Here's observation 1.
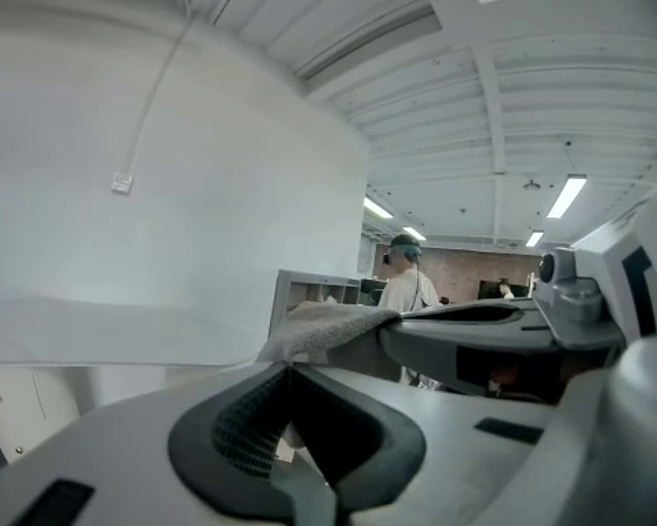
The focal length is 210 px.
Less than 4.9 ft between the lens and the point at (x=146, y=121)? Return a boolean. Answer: true
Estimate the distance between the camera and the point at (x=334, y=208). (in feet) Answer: 6.0 ft
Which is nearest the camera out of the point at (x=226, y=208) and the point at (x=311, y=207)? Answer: the point at (x=226, y=208)
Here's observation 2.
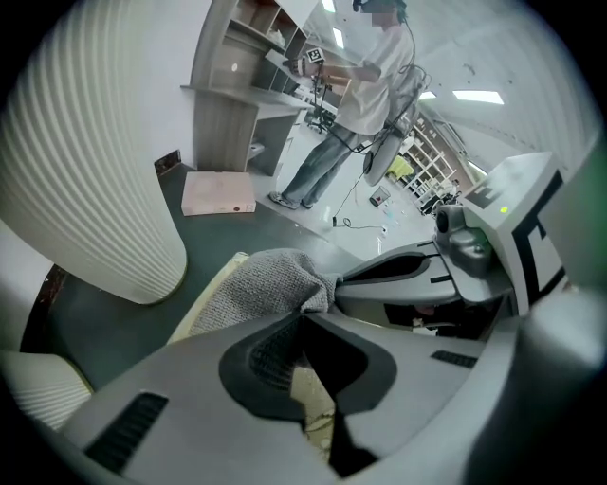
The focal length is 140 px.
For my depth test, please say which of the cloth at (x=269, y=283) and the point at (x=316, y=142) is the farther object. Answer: the point at (x=316, y=142)
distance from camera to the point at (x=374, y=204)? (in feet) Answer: 7.1 ft
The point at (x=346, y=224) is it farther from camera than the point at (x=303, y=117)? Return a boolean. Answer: true
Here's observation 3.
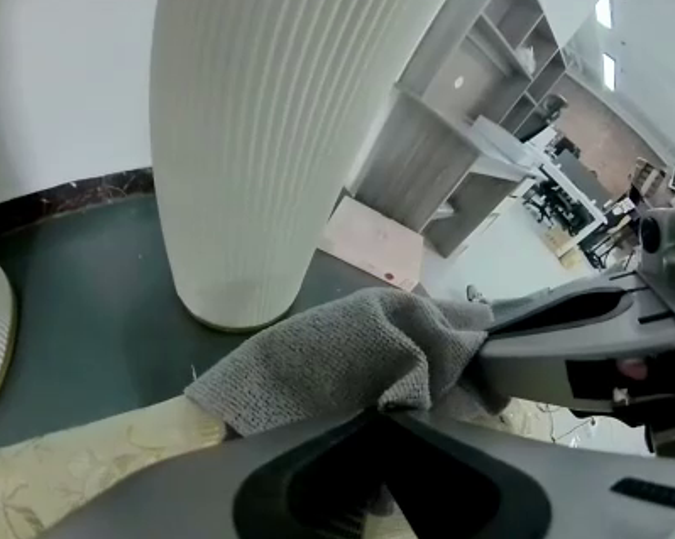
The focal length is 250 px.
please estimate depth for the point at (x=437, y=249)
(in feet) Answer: 5.0 ft
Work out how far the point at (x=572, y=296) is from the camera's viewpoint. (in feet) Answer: 0.3 ft
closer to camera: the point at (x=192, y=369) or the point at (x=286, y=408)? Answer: the point at (x=286, y=408)
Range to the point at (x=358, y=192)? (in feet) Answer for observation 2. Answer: 6.9 ft
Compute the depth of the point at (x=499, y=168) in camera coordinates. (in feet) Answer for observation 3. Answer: 2.5 ft
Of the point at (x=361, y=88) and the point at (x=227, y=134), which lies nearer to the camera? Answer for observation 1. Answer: the point at (x=227, y=134)
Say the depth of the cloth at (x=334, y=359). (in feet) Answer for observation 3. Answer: 0.4 ft
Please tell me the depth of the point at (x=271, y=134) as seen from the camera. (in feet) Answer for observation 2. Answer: 3.4 ft
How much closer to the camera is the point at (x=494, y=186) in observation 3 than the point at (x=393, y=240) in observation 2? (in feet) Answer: 2.3 ft
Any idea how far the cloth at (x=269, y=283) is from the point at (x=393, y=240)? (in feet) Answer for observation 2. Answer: 7.3 ft
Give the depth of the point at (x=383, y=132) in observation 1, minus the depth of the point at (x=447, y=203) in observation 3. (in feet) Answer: 2.3 ft
